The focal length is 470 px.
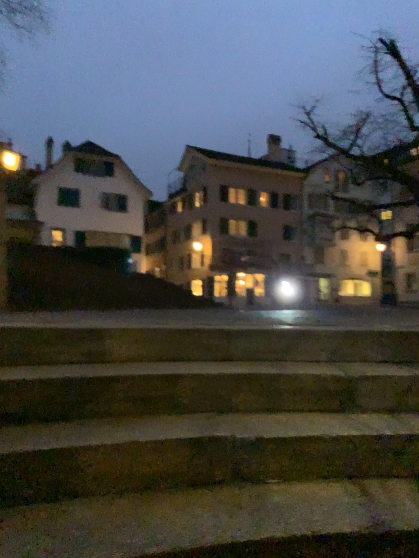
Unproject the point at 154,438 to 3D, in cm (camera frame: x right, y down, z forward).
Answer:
(-17, 53, 149)

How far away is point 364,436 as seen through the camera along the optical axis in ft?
5.42

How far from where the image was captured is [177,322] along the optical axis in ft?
7.32

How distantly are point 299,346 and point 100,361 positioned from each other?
96 centimetres

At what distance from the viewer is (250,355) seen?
7.32 ft

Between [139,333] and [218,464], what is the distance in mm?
787

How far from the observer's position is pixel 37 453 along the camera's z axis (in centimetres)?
137

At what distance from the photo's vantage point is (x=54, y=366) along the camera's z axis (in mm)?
1727

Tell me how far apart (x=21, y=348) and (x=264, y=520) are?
1.15 meters

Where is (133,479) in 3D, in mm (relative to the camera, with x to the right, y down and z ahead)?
(-233, 639, 1446)

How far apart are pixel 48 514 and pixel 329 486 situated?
34.6 inches

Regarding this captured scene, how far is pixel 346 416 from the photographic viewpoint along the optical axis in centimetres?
181

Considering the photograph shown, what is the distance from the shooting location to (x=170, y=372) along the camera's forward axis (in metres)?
1.82

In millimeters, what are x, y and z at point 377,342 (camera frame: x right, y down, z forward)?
(834, 342, 2311)

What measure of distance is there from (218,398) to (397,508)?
2.38 feet

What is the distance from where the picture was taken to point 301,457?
1.59 meters

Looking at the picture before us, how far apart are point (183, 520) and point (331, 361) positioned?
1176 mm

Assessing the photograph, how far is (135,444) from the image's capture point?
147 cm
